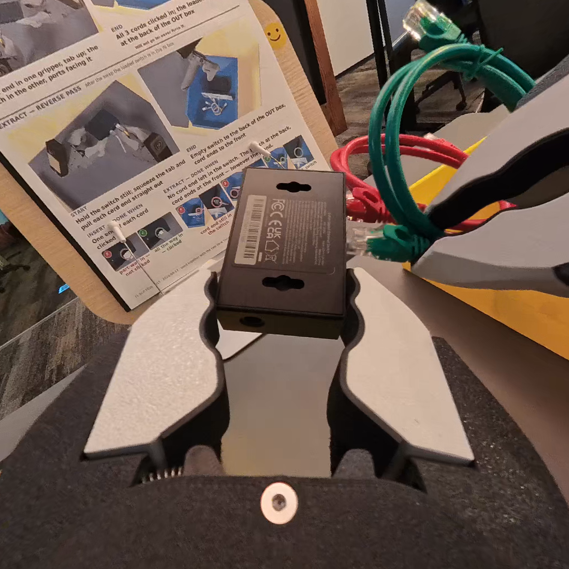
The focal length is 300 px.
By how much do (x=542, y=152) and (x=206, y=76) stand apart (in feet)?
1.055

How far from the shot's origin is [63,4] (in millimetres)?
286

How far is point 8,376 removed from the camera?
81.36 inches

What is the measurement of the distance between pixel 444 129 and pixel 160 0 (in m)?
0.616

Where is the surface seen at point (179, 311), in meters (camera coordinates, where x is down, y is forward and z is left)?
(0.009, 0.098, 0.034)

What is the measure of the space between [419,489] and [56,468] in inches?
2.69

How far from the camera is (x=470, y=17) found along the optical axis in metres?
2.092

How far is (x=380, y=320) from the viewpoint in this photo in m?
0.096

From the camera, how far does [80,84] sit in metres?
0.288

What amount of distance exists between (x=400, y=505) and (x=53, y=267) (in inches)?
14.19

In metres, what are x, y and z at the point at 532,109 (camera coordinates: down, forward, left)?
(-0.061, 0.109, -0.087)

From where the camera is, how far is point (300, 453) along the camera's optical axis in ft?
0.969

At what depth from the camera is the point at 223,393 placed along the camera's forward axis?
72mm

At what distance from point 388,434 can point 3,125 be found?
0.384m

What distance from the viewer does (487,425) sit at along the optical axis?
0.216 feet

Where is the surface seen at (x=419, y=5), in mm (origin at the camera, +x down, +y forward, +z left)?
(-143, 161, -70)

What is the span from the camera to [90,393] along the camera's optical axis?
70mm
